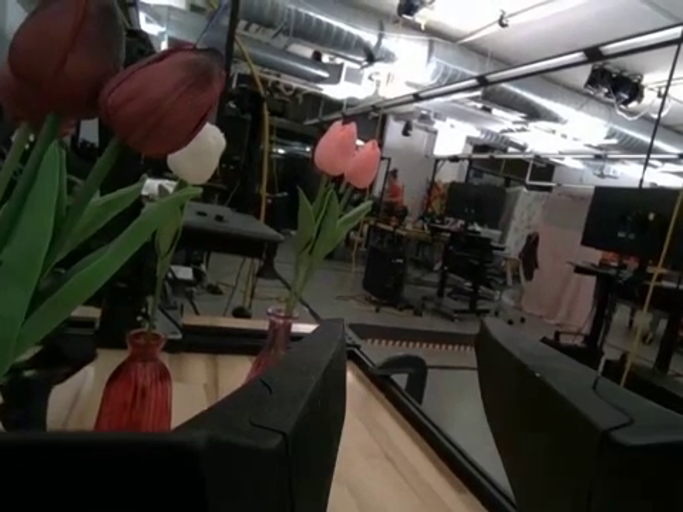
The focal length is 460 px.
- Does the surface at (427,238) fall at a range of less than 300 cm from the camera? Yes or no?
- No
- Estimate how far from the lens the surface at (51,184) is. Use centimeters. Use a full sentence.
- Along the camera's viewing axis, the surface at (51,184) is 17 cm out.
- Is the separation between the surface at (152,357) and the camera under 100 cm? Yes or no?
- Yes
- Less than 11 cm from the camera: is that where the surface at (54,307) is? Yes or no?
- No
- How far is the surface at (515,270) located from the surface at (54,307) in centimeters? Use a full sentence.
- The direct distance between the surface at (515,270) and the surface at (54,307) works out to 509 cm.
